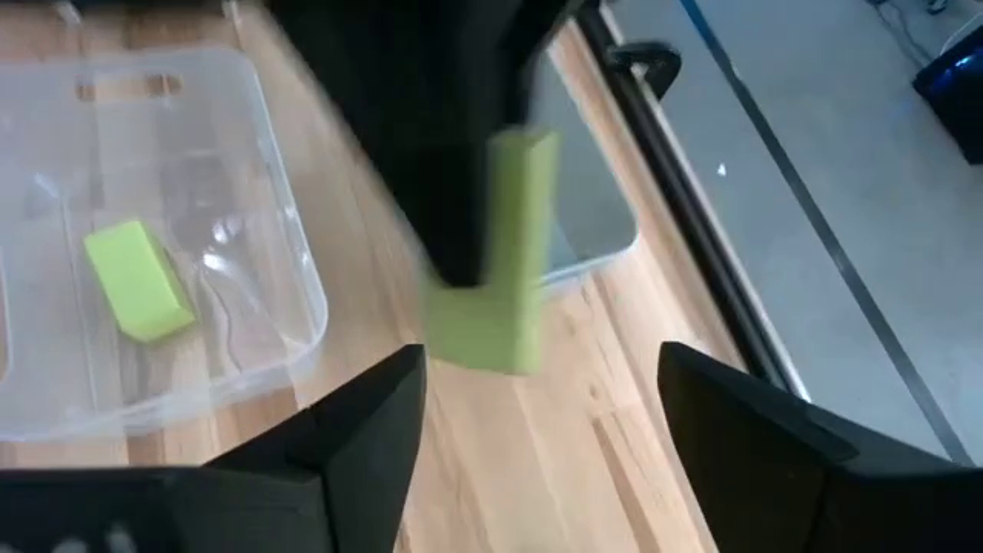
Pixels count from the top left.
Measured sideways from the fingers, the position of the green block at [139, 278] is 211 millimetres left.
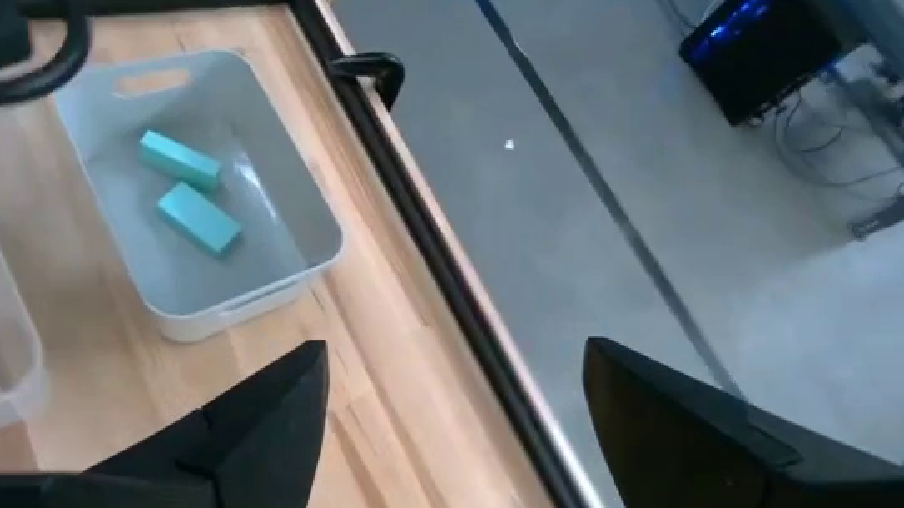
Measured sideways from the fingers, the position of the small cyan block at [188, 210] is 186 millimetres left.
